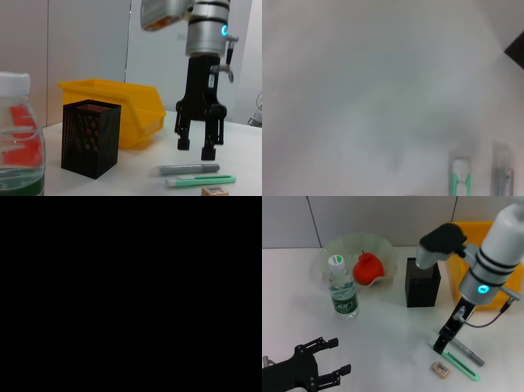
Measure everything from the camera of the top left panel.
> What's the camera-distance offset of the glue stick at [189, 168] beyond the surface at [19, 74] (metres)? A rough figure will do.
about 0.22 m
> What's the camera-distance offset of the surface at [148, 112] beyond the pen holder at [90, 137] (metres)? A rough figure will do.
about 0.22 m
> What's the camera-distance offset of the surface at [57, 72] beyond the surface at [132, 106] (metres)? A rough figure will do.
about 0.14 m
